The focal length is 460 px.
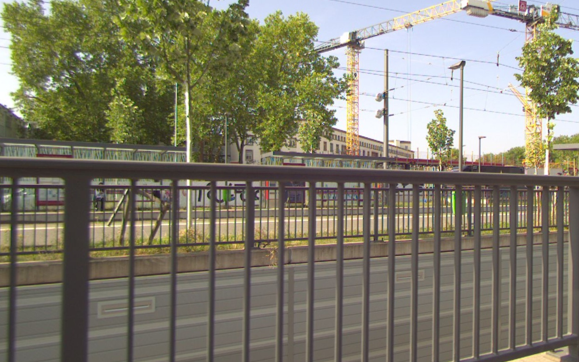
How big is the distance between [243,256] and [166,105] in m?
43.7

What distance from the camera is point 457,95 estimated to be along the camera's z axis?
12918 millimetres

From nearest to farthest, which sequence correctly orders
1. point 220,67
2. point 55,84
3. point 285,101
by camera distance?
point 220,67, point 285,101, point 55,84

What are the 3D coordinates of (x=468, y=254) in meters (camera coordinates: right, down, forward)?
(3.80, 1.51, 9.40)

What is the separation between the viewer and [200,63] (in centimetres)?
871

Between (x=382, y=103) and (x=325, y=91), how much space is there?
45.1 ft

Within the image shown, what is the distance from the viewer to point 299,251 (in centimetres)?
794

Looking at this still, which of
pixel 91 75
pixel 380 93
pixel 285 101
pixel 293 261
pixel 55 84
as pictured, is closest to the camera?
pixel 293 261

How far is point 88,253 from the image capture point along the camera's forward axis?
6.85 m

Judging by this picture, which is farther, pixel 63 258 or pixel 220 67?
pixel 220 67

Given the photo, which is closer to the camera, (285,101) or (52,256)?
(52,256)

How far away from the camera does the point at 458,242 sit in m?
9.38

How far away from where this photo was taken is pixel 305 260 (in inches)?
311

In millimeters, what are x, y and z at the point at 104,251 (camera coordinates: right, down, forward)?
(-2764, 1036, 7390)

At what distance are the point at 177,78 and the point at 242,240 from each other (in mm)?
3011

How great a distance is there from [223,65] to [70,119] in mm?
44399

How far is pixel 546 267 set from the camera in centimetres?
1045

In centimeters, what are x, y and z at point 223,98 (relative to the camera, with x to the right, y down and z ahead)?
(-553, -676, 4041)

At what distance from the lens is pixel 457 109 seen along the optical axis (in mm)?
12895

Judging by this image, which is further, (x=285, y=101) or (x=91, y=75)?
(x=91, y=75)

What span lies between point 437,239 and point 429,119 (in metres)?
23.7

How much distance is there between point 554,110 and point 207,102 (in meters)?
31.2

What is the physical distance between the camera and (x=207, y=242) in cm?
790
